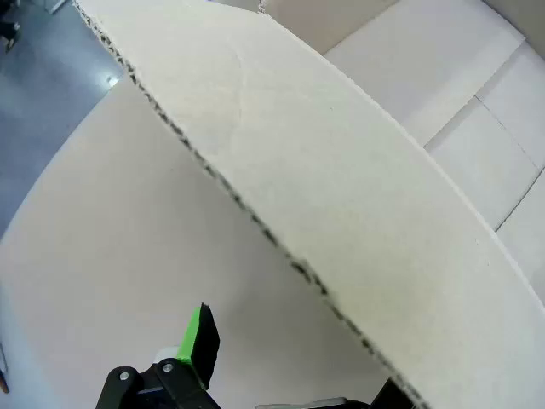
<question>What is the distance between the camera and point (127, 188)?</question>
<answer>Depth: 28.9 centimeters.</answer>
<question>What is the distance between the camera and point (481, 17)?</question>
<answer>Depth: 23.1 centimeters.</answer>
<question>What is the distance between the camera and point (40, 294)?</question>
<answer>Depth: 30.5 centimeters.</answer>
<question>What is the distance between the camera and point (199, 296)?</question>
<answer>Depth: 26.0 centimeters.</answer>
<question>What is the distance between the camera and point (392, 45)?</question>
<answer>Depth: 24.8 centimeters.</answer>
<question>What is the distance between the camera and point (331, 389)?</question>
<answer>Depth: 22.6 centimeters.</answer>
